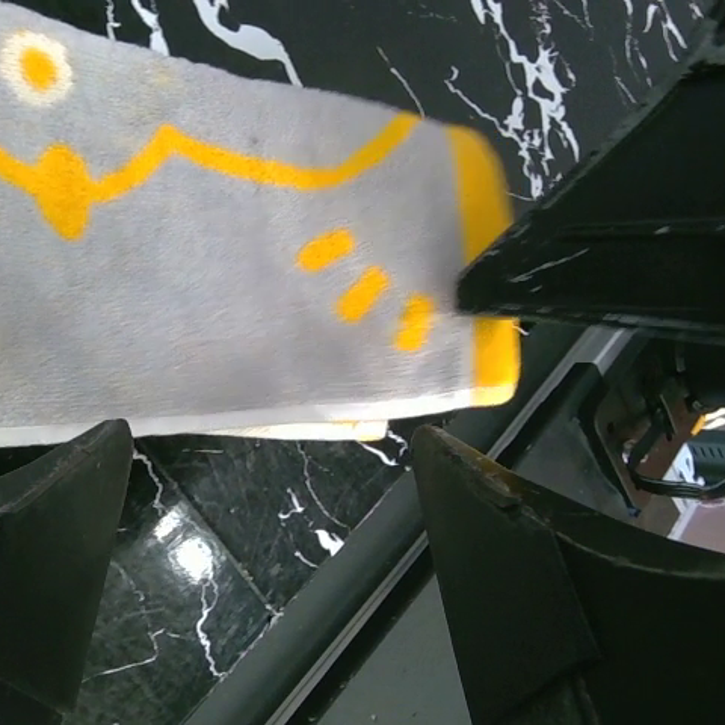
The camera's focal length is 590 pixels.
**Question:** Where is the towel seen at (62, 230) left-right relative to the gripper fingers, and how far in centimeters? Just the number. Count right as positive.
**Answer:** -6.2

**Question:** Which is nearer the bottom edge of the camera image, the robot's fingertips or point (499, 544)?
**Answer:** point (499, 544)

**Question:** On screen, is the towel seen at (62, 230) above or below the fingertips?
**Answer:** above

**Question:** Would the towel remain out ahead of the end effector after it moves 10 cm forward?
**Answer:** no

